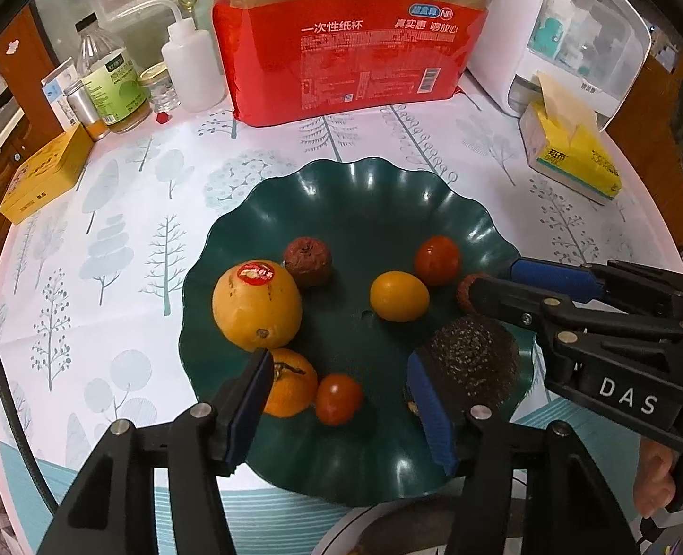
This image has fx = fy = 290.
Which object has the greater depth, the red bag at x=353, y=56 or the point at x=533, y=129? point at x=533, y=129
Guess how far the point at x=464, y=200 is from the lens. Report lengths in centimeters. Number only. 21
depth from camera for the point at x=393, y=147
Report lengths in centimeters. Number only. 27
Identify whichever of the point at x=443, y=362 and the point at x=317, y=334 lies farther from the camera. point at x=317, y=334
